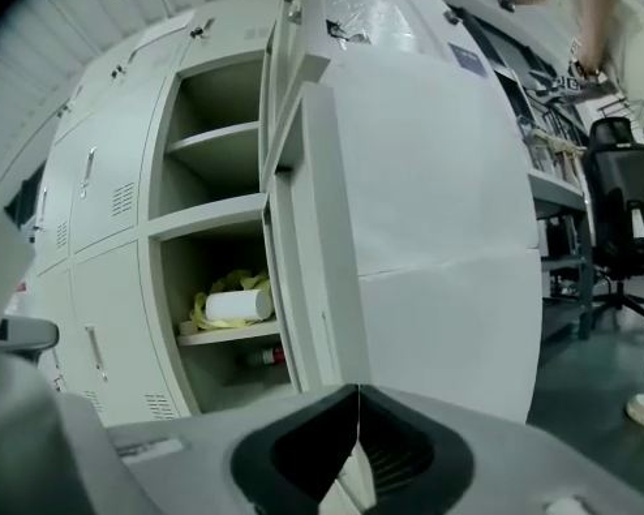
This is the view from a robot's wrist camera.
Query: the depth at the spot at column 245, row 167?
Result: Roughly 59.2 centimetres from the viewpoint.
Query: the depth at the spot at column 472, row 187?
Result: Roughly 29.8 centimetres from the viewpoint.
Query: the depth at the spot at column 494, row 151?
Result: Roughly 30.9 centimetres from the viewpoint.
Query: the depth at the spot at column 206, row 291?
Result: Roughly 56.6 centimetres from the viewpoint.
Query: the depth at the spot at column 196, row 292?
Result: Roughly 50.5 centimetres from the viewpoint.
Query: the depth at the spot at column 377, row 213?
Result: Roughly 28.3 centimetres from the viewpoint.
